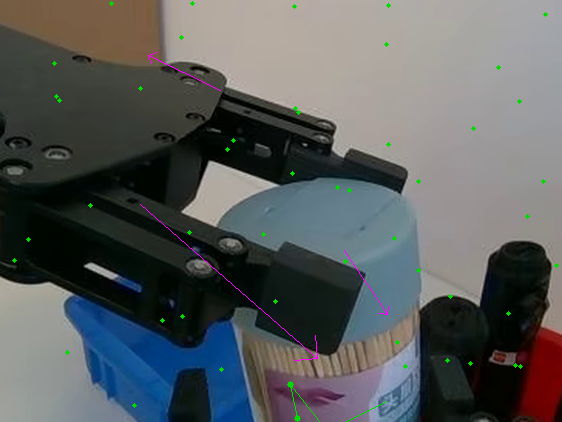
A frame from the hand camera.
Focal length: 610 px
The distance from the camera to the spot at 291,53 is 27.7 inches.
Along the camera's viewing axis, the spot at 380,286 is 5.5 inches out.
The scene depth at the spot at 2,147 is 4.9 inches.
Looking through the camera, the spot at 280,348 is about 5.5 inches away.
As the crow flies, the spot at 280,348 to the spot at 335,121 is 22.3 inches.
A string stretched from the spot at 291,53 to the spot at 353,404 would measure 23.9 inches.
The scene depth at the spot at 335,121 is 27.0 inches.
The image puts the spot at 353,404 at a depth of 5.6 inches.
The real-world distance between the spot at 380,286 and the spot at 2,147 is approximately 3.4 inches.
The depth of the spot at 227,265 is 4.7 inches.
